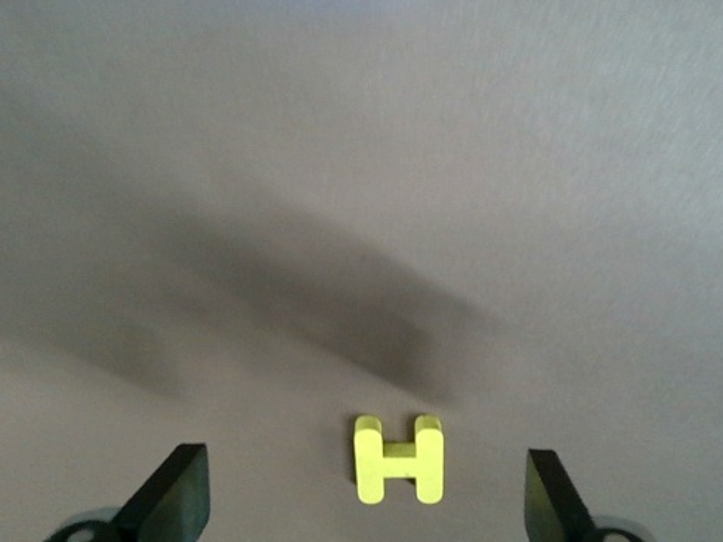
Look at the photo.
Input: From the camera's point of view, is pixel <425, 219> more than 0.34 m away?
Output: no
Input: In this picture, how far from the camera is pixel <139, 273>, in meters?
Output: around 0.181 m
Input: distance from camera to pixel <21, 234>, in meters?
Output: around 0.179 m
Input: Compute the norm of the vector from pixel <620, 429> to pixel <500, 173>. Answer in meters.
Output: around 0.099 m
